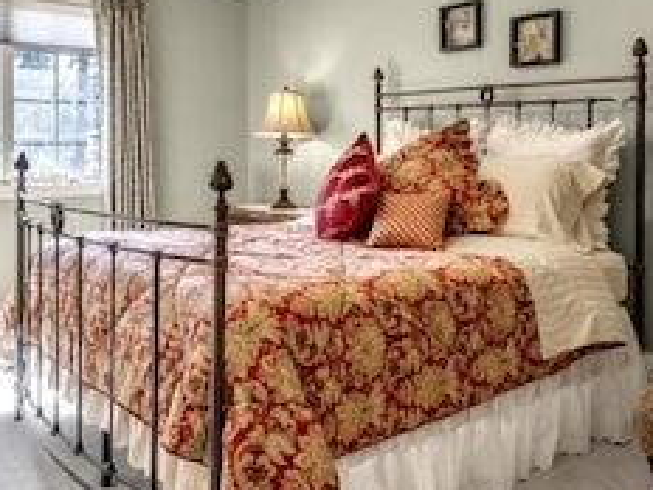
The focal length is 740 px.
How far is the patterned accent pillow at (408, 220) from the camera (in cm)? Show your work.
Endpoints: (372, 220), (447, 220)
Real size ≈ 31.8 cm
Size in the image = 447 - 372 = 75 px
Depth = focal length · real size / size in the image = 740 · 31.8 / 75 = 313.8 cm
